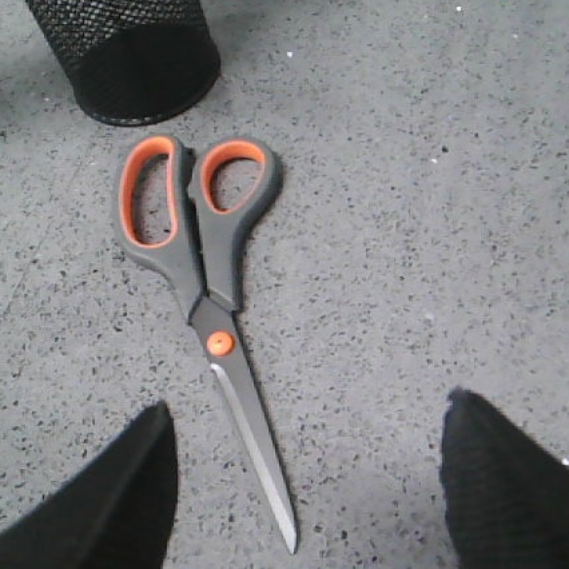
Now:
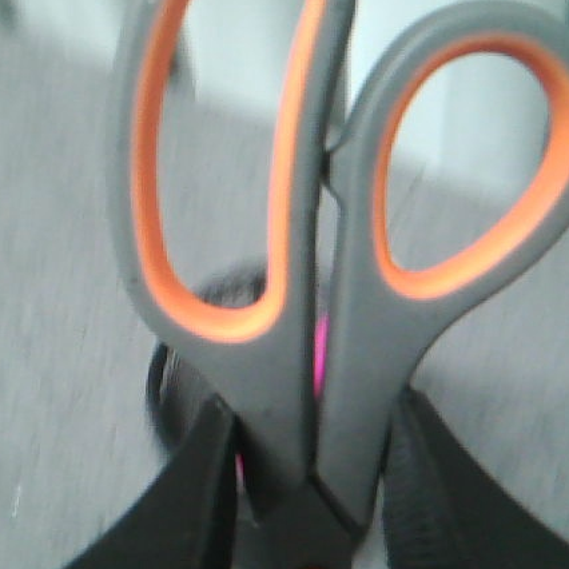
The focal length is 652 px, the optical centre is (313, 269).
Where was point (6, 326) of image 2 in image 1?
out of view
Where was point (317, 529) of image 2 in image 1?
moved
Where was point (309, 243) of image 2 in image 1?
moved
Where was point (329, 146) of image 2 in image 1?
moved
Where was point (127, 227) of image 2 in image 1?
moved
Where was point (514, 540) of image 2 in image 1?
on the gripper
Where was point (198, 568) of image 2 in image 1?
on the gripper
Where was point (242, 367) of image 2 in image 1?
moved
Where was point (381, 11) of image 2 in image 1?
out of view
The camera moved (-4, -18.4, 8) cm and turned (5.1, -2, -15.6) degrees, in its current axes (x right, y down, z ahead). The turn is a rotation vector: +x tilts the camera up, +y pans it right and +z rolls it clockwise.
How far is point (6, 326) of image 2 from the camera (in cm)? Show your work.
In image 1: out of view, so can't triangulate
Depth ≈ 34.6 cm
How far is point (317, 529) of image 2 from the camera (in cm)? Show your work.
In image 1: it moved, so can't triangulate
Depth ≈ 12.0 cm
